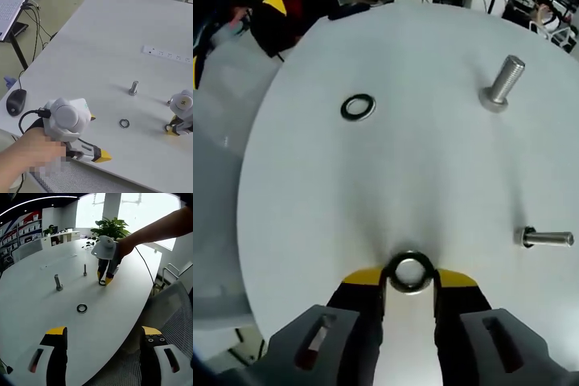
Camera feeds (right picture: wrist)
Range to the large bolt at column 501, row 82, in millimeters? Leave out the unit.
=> 105
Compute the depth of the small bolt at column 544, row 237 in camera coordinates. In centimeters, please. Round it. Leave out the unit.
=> 8
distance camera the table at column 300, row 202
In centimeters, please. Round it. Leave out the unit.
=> 14
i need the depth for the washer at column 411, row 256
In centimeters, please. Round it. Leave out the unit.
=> 12
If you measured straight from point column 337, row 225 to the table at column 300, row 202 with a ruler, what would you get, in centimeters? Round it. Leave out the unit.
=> 4
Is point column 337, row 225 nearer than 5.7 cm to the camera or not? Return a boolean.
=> False
